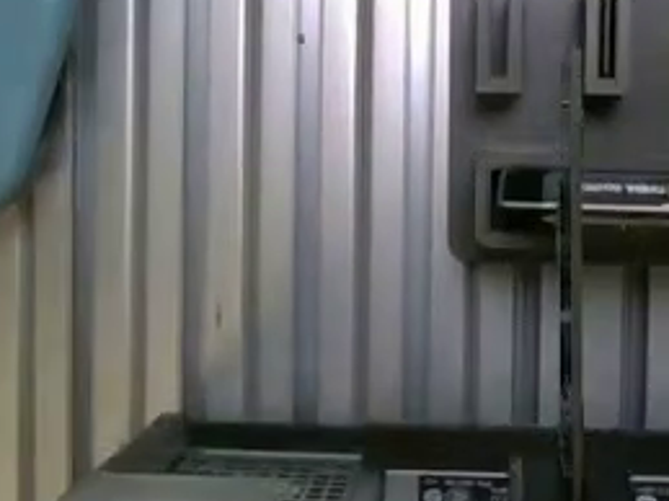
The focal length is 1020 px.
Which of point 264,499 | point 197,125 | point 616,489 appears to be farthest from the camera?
point 197,125

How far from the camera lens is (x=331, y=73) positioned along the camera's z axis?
36.4 centimetres

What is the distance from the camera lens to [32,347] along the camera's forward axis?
0.385 m

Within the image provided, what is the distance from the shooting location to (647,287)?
35.6cm

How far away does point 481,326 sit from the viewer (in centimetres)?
36.5

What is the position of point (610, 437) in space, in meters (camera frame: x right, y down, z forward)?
(0.097, 0.066, 0.351)

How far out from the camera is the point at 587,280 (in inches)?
14.11

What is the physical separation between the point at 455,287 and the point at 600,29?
0.343 feet

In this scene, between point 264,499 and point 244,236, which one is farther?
point 244,236

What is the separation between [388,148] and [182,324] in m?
0.097

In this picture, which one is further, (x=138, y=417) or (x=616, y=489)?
(x=138, y=417)

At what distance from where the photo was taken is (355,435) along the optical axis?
370 mm

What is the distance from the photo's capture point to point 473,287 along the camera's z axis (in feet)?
1.195

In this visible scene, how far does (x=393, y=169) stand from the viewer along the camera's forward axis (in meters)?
0.364

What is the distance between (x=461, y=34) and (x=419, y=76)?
0.069 ft

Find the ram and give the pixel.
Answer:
(569, 300)

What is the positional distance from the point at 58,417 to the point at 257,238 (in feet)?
0.314

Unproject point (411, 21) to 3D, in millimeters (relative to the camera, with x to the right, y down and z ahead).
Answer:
(28, -82, 359)
